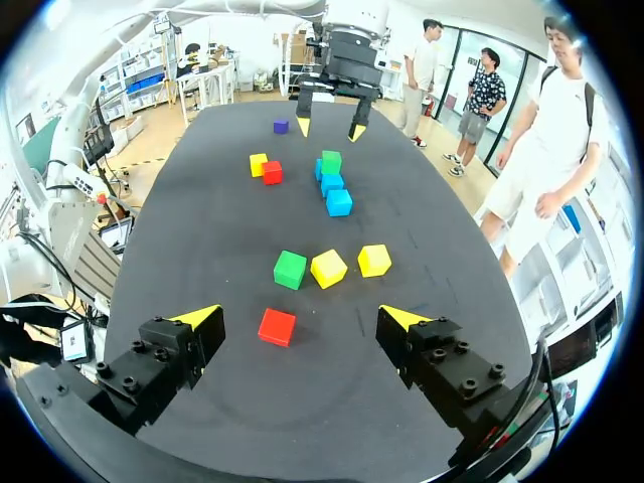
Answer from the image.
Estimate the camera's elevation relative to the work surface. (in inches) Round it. 9 inches
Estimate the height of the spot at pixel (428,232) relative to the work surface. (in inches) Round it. 0 inches
